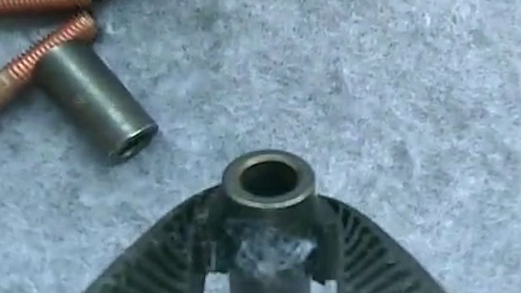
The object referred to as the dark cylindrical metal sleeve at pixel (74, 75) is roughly 37 mm long.
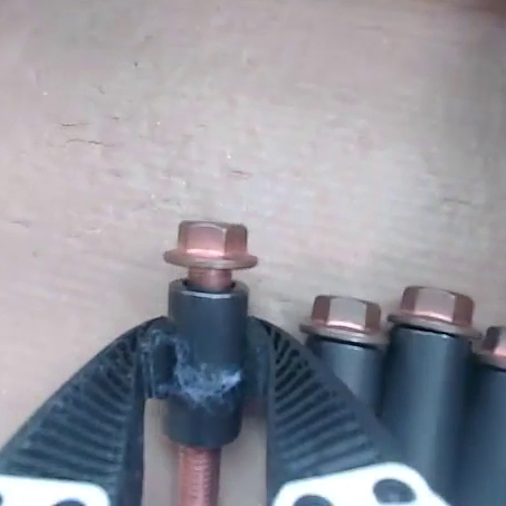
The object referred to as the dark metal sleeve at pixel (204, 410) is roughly 34 mm long.
